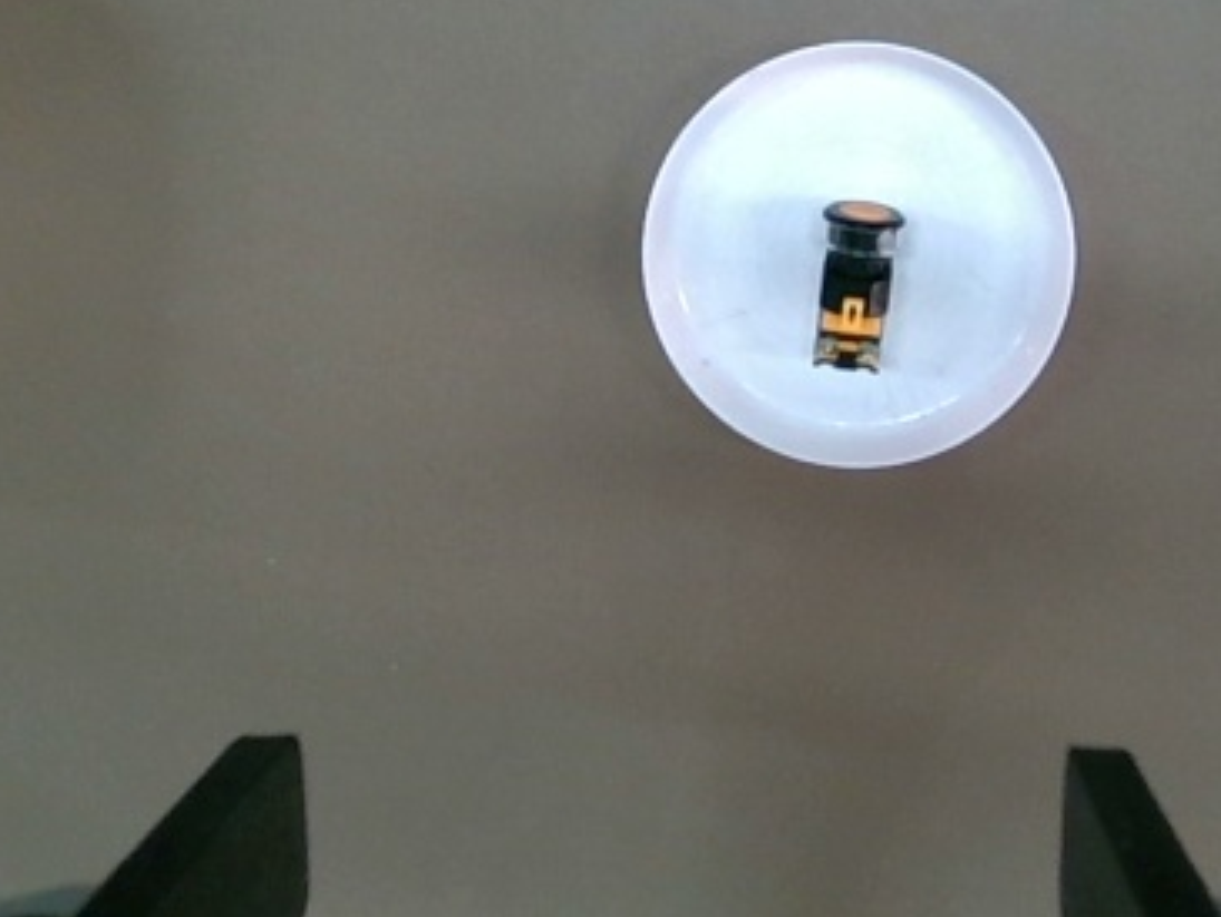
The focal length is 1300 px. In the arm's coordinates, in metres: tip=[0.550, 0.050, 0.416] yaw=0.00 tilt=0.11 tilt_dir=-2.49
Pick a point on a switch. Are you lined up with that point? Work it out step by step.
Switch: pixel (858, 279)
Going straight down, the gripper lands at: (828, 280)
Gap right in the picture ≈ 0.013 m
Gap up in the picture ≈ 0.001 m
Picture right, in the arm's axes = (cos(yaw), sin(yaw)) = (cos(0.00), sin(0.00)) = (1.000, 0.000)
Picture up, in the arm's axes = (-sin(yaw), cos(yaw)) = (0.000, 1.000)
Move = gap right × picture right + gap up × picture up = 0.013 × (1.000, 0.000) + 0.001 × (0.000, 1.000) = (0.013, 0.001) m
New position = tip + move = (0.550, 0.050) + (0.013, 0.001) = (0.563, 0.051) m
Distance to move = √(0.013² + 0.001²) = 0.013 m
Lined up (within 0.02 m)? 0.013 < 0.02, so yes
